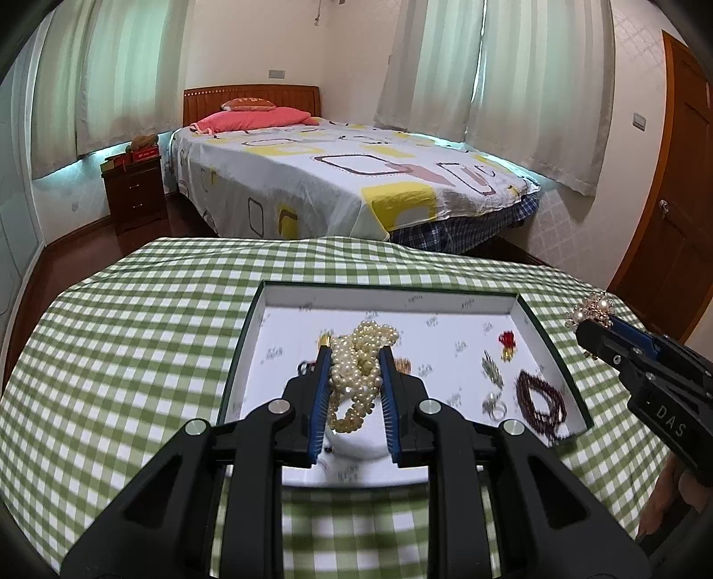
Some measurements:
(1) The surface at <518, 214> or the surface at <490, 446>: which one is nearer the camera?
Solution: The surface at <490, 446>.
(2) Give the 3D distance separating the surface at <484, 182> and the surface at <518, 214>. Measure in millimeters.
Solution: Around 402 millimetres.
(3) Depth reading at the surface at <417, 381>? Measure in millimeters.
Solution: Around 95 millimetres.
